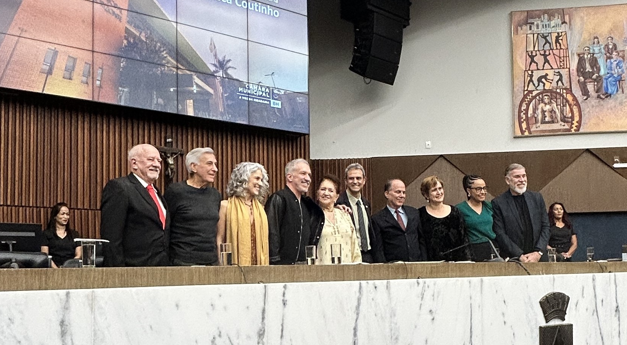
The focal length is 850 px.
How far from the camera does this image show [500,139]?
10.1 m

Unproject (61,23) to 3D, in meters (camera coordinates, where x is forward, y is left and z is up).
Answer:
(7.22, 2.11, 1.25)

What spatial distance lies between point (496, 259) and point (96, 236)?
494cm

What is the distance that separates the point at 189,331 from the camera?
7.18ft

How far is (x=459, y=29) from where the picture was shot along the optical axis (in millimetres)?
10425

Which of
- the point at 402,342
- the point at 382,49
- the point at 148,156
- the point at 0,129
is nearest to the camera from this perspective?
the point at 402,342

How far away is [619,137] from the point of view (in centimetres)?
979

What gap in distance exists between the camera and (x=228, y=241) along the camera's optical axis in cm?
393

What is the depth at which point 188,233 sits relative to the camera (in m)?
3.95

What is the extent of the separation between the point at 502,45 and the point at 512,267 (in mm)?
7323

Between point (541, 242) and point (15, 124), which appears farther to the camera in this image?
point (15, 124)

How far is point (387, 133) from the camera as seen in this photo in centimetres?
1048

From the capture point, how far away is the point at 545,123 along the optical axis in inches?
391

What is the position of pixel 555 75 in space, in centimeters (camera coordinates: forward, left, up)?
(995, -285, 114)

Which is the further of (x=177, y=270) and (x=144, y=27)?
(x=144, y=27)

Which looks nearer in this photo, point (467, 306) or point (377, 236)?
point (467, 306)

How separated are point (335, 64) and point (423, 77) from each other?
116 cm

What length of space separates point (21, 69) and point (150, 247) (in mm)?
3840

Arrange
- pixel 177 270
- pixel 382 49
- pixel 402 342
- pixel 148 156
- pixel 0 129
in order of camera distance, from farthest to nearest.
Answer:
pixel 382 49 → pixel 0 129 → pixel 148 156 → pixel 402 342 → pixel 177 270

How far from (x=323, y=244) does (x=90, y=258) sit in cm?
214

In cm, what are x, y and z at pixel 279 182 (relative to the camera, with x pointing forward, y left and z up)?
(953, 38, -11)

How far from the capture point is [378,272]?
2.77 metres

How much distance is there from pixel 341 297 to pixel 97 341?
2.70ft
